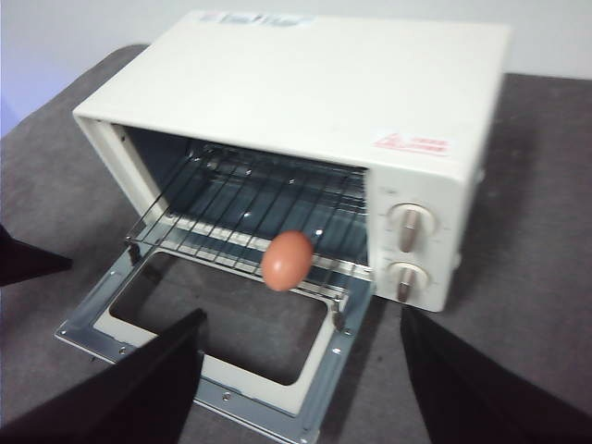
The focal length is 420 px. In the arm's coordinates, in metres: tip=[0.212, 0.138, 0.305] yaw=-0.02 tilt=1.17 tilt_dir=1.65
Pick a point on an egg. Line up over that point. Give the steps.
Egg: pixel (286, 262)
Where the gripper would land: below the image
Gap right in the image ≈ -0.052 m
Gap up in the image ≈ 0.170 m
Image right, in the arm's axes = (cos(yaw), sin(yaw)) = (cos(-0.02), sin(-0.02)) = (1.000, -0.020)
Image up, in the arm's axes = (-sin(yaw), cos(yaw)) = (0.020, 1.000)
Move = gap right × image right + gap up × image up = -0.052 × (1.000, -0.020) + 0.170 × (0.020, 1.000) = (-0.049, 0.171) m
Target = tip + move = (0.212, 0.138) + (-0.049, 0.171) = (0.163, 0.309) m
Length of the move = √((-0.049)² + 0.171²) = 0.178 m
Lined up before moving (within 0.02 m)? 0.178 ≥ 0.02, so no
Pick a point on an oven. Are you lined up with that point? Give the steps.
Oven: pixel (305, 82)
Where the gripper would land: below the image
Gap right in the image ≈ -0.013 m
Gap up in the image ≈ 0.277 m
Image right, in the arm's axes = (cos(yaw), sin(yaw)) = (cos(-0.02), sin(-0.02)) = (1.000, -0.020)
Image up, in the arm's axes = (-sin(yaw), cos(yaw)) = (0.020, 1.000)
Move = gap right × image right + gap up × image up = -0.013 × (1.000, -0.020) + 0.277 × (0.020, 1.000) = (-0.007, 0.277) m
Target = tip + move = (0.212, 0.138) + (-0.007, 0.277) = (0.205, 0.415) m
Length of the move = √((-0.007)² + 0.277²) = 0.277 m
Lined up (within 0.02 m)? 0.277 ≥ 0.02, so no
